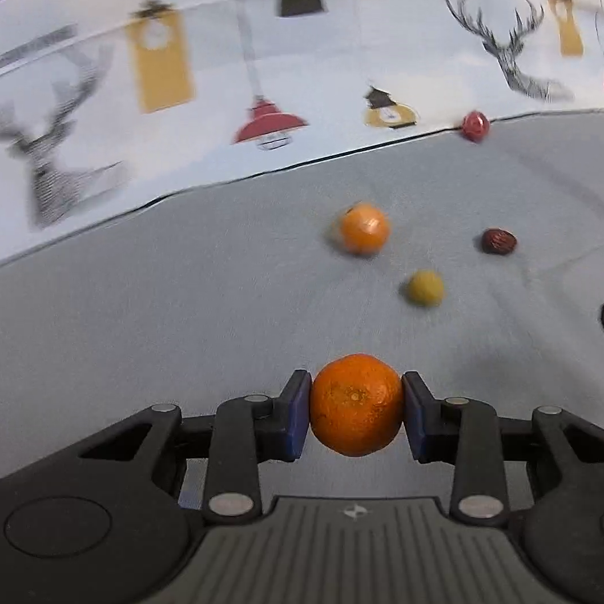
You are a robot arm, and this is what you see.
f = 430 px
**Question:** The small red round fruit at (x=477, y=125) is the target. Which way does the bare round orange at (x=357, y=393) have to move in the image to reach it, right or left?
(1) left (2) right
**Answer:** 2

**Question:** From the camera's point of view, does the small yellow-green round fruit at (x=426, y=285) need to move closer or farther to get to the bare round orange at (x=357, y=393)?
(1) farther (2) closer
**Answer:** 2

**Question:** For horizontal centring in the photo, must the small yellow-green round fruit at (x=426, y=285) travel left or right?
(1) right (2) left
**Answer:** 2

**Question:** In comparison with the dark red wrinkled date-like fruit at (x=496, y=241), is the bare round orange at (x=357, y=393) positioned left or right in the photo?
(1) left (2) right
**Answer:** 1

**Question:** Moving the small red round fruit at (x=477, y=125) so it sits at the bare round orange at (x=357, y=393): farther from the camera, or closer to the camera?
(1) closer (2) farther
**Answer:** 1

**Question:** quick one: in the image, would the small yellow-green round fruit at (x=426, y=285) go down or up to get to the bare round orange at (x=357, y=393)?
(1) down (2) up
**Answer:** 1

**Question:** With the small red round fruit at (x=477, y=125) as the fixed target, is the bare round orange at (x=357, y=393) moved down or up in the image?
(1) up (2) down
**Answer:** 1

